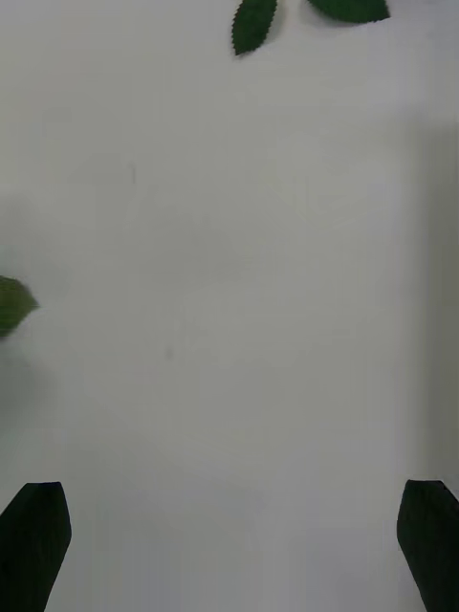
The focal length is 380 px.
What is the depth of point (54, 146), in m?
0.304
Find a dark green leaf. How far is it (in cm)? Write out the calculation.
Position in the image: (251, 24)
Opposite edges: (234, 20), (268, 31)
Span in pixels = sqrt((268 - 234)^2 + (31 - 20)^2) = 36 px
Actual span ≈ 2.5 cm
Distance = focal length * actual span / span in pixels = 380 * 2.5 / 36 = 26.4 cm
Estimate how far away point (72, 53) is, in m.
0.304
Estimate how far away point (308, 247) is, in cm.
24.2
